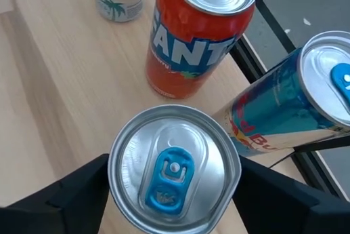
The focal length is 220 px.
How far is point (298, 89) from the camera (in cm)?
11.1
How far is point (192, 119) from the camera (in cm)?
9.3
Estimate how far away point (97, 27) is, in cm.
25.1
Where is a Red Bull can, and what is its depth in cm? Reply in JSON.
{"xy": [314, 102], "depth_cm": 10.7}
